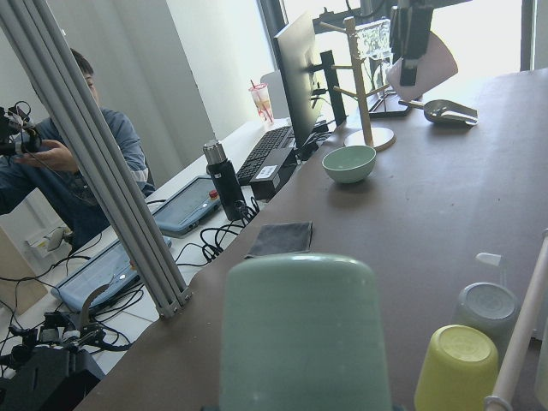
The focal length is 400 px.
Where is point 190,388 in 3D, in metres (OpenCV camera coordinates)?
(-0.128, 0.274, 0.605)

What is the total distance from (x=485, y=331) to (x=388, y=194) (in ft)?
1.812

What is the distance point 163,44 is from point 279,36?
158.6 cm

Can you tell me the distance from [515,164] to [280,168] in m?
0.663

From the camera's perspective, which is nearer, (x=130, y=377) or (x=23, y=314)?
(x=130, y=377)

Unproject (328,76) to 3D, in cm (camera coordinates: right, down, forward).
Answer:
(17.8, -43.4, 131.8)

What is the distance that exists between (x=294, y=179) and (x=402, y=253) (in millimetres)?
450

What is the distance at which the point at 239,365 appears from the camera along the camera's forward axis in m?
0.119

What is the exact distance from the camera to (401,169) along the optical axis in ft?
3.252

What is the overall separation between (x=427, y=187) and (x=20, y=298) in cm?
110.0

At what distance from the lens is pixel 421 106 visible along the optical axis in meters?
1.271

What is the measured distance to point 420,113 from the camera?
4.103ft

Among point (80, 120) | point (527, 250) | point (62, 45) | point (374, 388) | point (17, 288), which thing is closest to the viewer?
point (374, 388)

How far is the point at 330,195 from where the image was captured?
0.978 meters

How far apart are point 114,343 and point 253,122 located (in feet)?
4.362

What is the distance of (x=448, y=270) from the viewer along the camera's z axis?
0.665 m

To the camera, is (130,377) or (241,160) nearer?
(130,377)

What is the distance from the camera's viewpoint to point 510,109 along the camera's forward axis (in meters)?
1.094

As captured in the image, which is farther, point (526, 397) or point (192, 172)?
point (192, 172)

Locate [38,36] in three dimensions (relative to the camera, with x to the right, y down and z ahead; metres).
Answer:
(-0.313, -0.227, 0.525)

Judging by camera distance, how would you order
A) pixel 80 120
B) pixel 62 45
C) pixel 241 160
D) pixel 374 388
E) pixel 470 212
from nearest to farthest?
pixel 374 388 < pixel 62 45 < pixel 80 120 < pixel 470 212 < pixel 241 160

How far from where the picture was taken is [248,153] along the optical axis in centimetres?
164.4

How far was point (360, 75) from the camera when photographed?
106.3 cm
